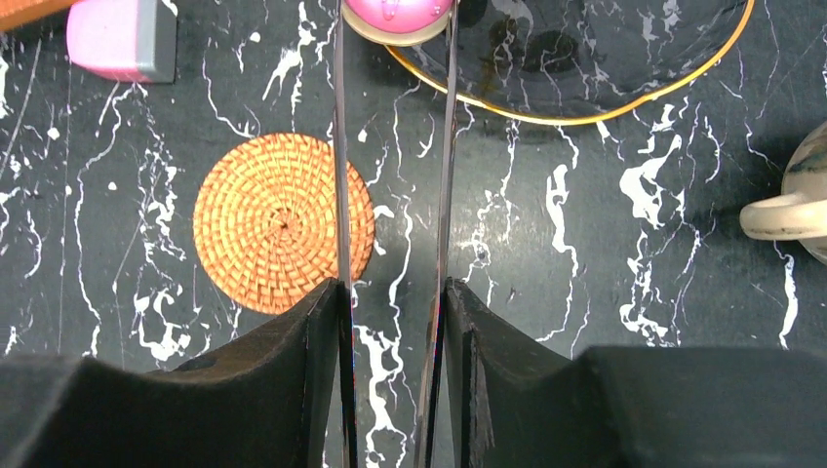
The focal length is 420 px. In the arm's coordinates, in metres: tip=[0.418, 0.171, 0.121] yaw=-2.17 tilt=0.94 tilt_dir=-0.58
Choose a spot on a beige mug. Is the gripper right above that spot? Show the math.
Beige mug: at (788, 216)
Going straight down, the gripper lands at: (404, 279)
Offset right in the picture: about 0.177 m
Offset up in the picture: about 0.028 m
Picture right, in the arm's axes = (cos(yaw), sin(yaw)) = (cos(-2.17), sin(-2.17)) = (-0.564, -0.826)
Picture up, in the arm's axes = (-sin(yaw), cos(yaw)) = (0.826, -0.564)
Move = offset right * picture right + offset up * picture up = 0.177 * (-0.564, -0.826) + 0.028 * (0.826, -0.564) = (-0.077, -0.162) m
Target = tip + move = (0.418, 0.171) + (-0.077, -0.162) = (0.341, 0.009) m
Distance to move = sqrt((-0.077)^2 + (-0.162)^2) = 0.179 m
Lined up (within 0.02 m)? 0.179 >= 0.02, so no
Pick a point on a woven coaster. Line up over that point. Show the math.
Woven coaster: at (265, 205)
Going straight down, the gripper lands at: (404, 279)
Offset right in the picture: about -0.081 m
Offset up in the picture: about 0.045 m
Picture right, in the arm's axes = (cos(yaw), sin(yaw)) = (cos(-2.17), sin(-2.17)) = (-0.564, -0.826)
Picture up, in the arm's axes = (-sin(yaw), cos(yaw)) = (0.826, -0.564)
Move = offset right * picture right + offset up * picture up = -0.081 * (-0.564, -0.826) + 0.045 * (0.826, -0.564) = (0.083, 0.042) m
Target = tip + move = (0.418, 0.171) + (0.083, 0.042) = (0.501, 0.213) m
Distance to move = sqrt(0.083^2 + 0.042^2) = 0.093 m
Lined up already (within 0.02 m)? 0.093 >= 0.02, so no
